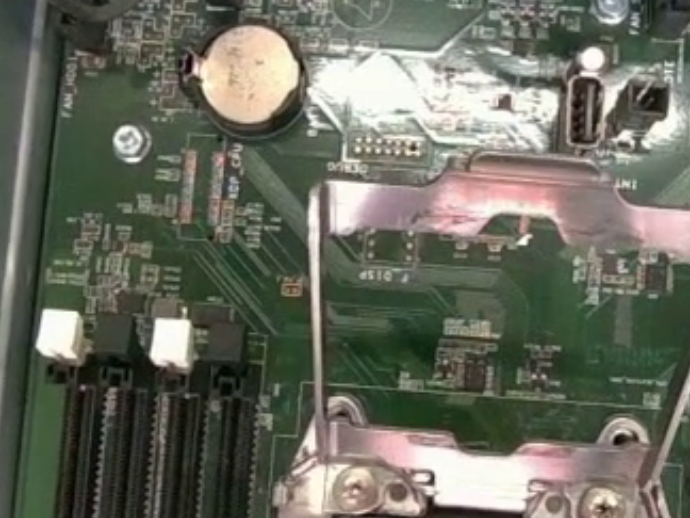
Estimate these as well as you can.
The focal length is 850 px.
Give me the direct distance from the surface at (x=86, y=126) to the surface at (x=403, y=495). No need to be exact. Write numbers in words.
Answer: ninety-eight millimetres
Guess how far the surface at (x=435, y=54) is from the lens. No need to be exact. Write numbers in words.
Answer: one hundred seventy-four millimetres
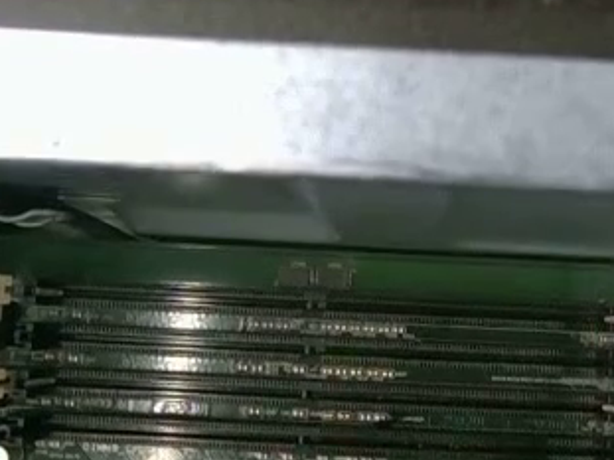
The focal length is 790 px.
Give me the direct distance from the surface at (x=44, y=233) to the surface at (x=591, y=433). No need to be exact. Write numbers in words.
Answer: one hundred thirty-six millimetres
Guess how far the surface at (x=208, y=340) is from the lens. No need to be exact. Write numbers in words.
Answer: one hundred eighty-seven millimetres
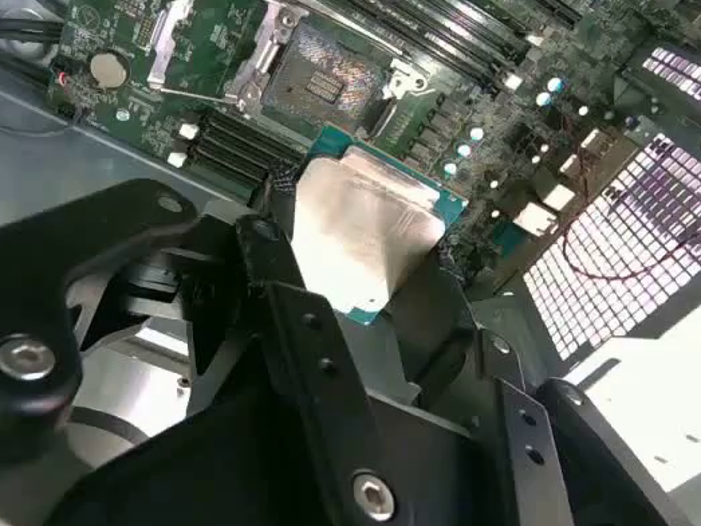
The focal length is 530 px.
Give me the direct distance from the surface at (x=638, y=409) to the surface at (x=575, y=66). No need to be exact. Write numbers in words.
Answer: three hundred forty millimetres
Guess how far the surface at (x=275, y=93) is from the lens. No need to be exact. Write numbers in words.
Answer: three hundred five millimetres
